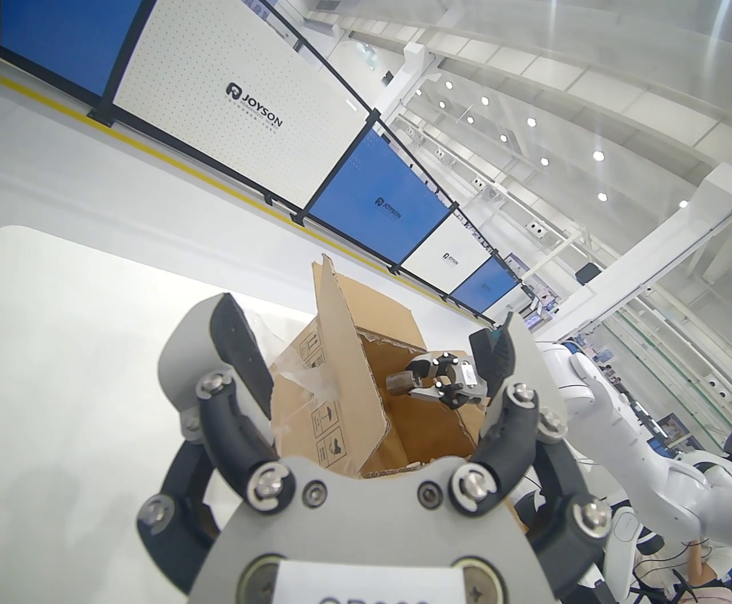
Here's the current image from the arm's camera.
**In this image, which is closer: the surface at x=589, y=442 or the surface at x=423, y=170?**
surface at x=589, y=442

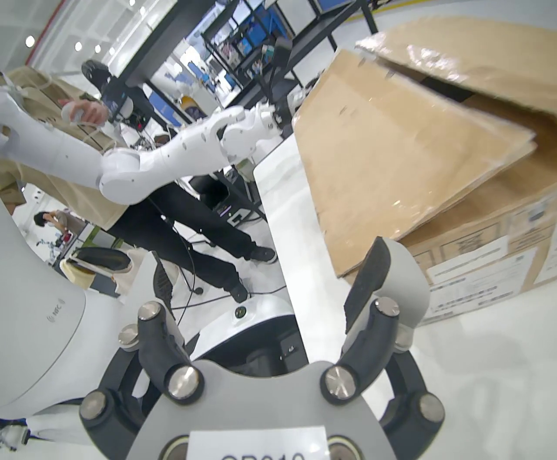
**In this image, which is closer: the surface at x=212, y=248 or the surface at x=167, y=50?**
surface at x=167, y=50

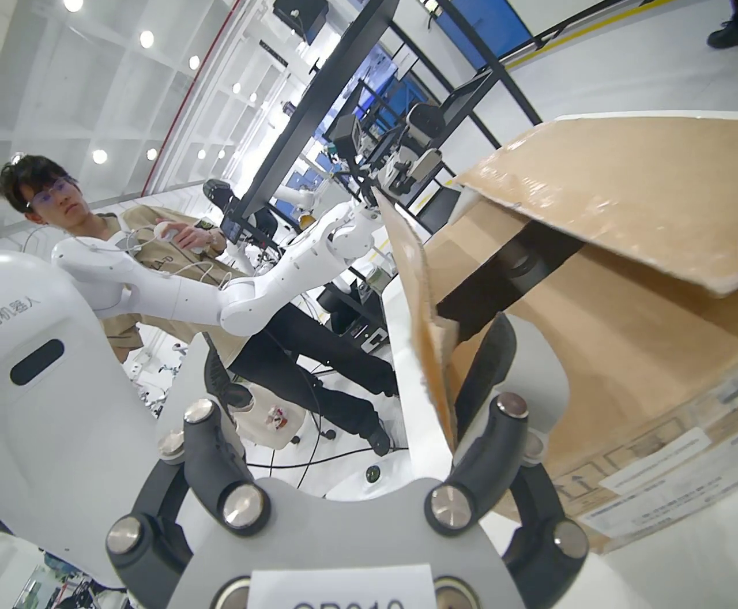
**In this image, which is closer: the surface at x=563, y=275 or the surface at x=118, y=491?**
surface at x=563, y=275

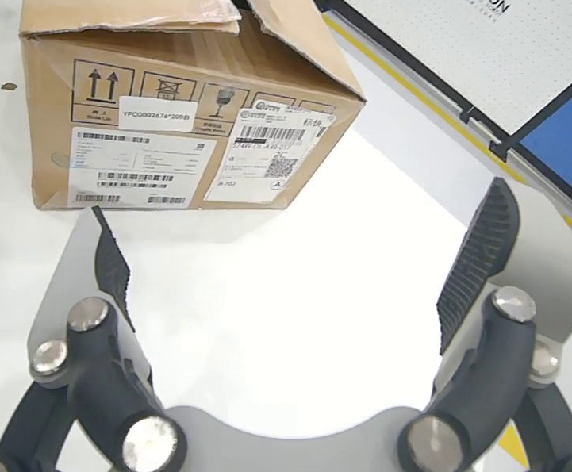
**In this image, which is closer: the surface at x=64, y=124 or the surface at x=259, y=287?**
surface at x=64, y=124

